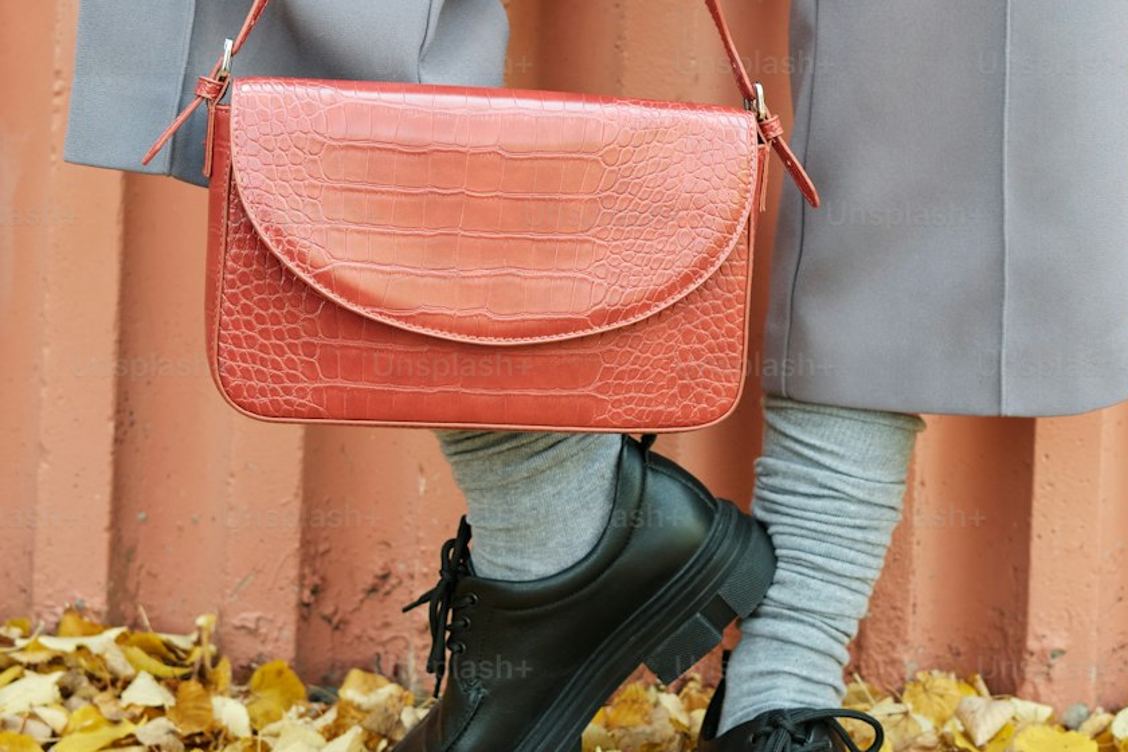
how wide the gray ribbed sock at pixel (818, 549) is?
7.3 centimetres.

Determine the length of the bag flap at pixel (490, 200).
22.7 centimetres.

distance from camera to the gray ribbed sock at pixel (818, 549)?
100.6 centimetres.

Estimate the camera's range to the black leather shoe at pixel (556, 658).
97.2 centimetres.

